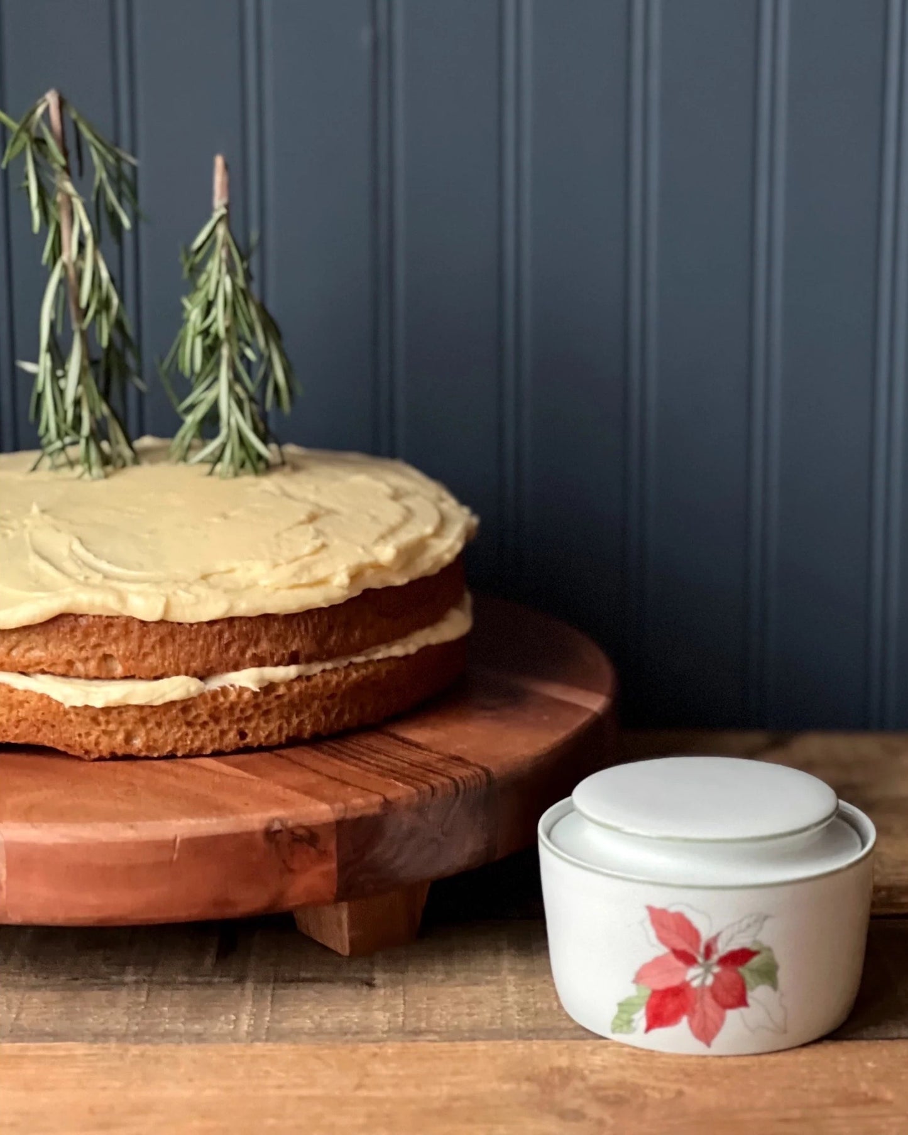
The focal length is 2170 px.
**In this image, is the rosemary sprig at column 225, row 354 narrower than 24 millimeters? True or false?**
false

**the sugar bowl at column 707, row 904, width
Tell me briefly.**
Approximately 98 millimeters.

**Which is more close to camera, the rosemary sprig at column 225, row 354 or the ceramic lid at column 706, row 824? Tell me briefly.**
Pretty sure it's the ceramic lid.

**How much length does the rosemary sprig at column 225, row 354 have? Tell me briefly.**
I'd guess 118 millimeters.

